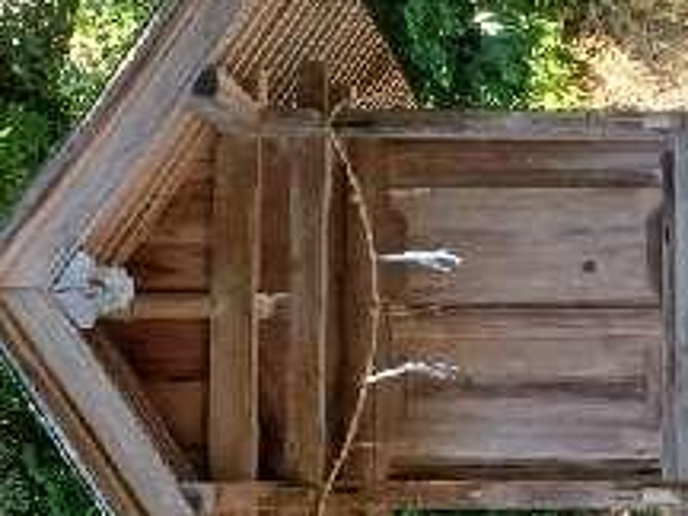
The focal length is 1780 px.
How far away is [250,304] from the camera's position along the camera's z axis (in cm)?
442

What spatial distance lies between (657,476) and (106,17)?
4.21 metres

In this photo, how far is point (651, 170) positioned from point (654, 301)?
346 mm

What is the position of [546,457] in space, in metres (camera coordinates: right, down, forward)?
(0.52, 0.52, 4.58)

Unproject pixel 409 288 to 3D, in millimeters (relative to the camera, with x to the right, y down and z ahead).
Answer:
(170, 79, 4655)

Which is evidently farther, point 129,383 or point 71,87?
point 71,87

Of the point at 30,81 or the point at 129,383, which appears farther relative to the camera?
the point at 30,81

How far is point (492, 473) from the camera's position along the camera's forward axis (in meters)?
4.59

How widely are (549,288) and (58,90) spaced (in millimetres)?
4077

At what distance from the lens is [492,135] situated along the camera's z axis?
4.58m

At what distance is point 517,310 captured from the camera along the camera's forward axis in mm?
4629

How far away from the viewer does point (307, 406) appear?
453 centimetres

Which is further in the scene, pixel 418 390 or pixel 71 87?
pixel 71 87

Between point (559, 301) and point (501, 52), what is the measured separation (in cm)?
361

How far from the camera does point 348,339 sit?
465 cm

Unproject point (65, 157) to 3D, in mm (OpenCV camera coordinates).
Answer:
(-623, -228, 4172)

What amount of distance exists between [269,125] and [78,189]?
0.53 meters

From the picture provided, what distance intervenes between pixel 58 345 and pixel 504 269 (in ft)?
3.77

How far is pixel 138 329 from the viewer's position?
448 cm

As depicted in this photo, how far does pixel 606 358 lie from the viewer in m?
4.58

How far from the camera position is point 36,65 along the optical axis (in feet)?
27.6
